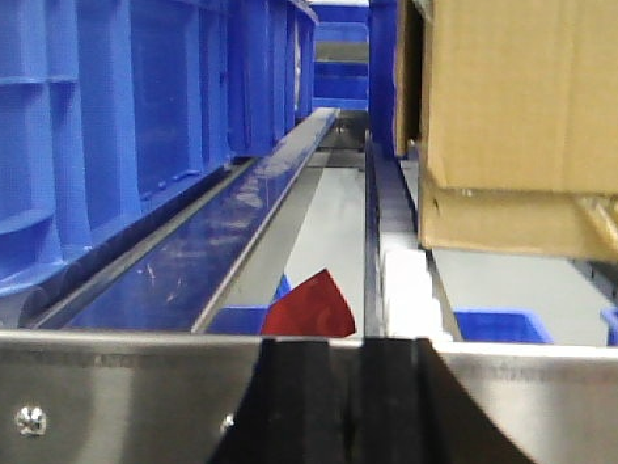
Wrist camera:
How much more depth does pixel <396, 313> have than pixel <88, 451>? No need to be exact.
=> roughly 0.10 meters
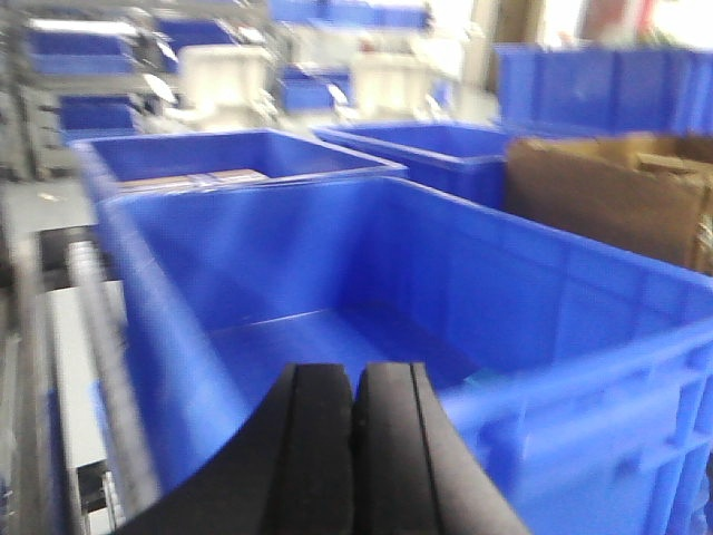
How much more depth does pixel <513, 127> have than pixel <636, 220>? No need to be exact.
=> roughly 0.62 meters
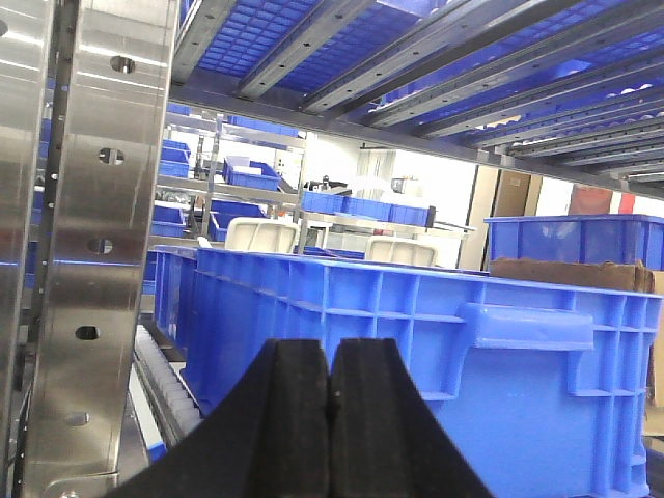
How much more depth does pixel <474, 48> have than pixel <284, 393>? No need to be exact.
=> roughly 0.62 meters
